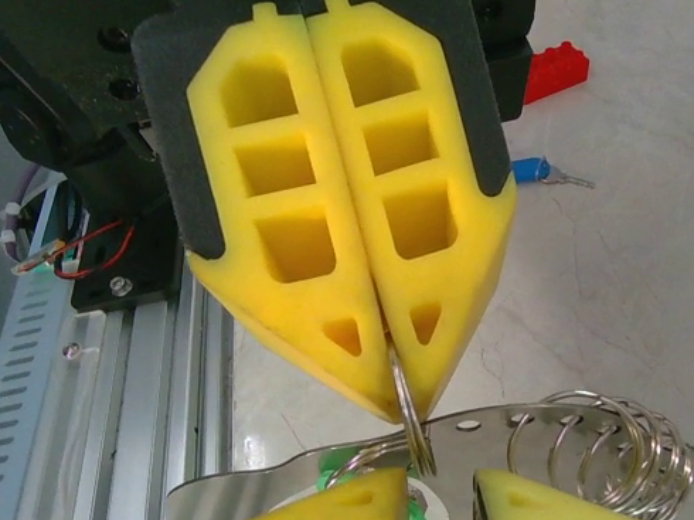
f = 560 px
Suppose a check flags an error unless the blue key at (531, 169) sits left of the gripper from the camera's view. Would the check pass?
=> No.
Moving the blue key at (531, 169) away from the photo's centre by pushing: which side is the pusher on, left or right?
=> Left.
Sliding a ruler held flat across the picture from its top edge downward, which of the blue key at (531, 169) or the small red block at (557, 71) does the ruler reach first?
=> The small red block.
